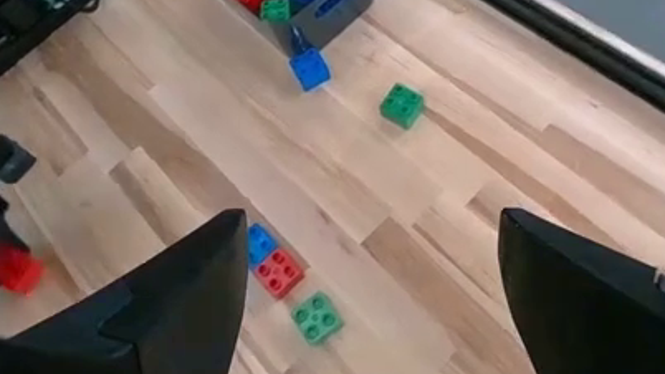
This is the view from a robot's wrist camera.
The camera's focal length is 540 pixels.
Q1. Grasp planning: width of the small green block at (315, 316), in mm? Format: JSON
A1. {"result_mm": 33}

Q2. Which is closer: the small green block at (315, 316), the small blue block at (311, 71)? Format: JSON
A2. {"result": "small green block"}

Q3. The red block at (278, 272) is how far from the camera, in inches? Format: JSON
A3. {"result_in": 18.6}

